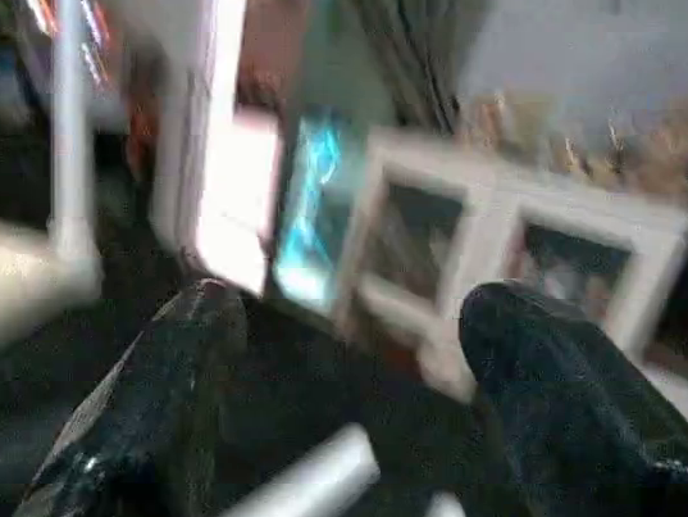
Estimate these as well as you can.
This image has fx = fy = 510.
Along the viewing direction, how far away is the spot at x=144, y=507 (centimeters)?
about 5.6 cm
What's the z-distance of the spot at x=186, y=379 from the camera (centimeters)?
about 6.8 cm
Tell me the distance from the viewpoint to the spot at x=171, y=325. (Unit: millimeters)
about 78 mm
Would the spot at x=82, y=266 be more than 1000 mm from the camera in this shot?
no
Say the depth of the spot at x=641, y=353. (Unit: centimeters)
about 104.0 cm
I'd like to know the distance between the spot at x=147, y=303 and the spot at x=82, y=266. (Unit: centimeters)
about 10.8 cm
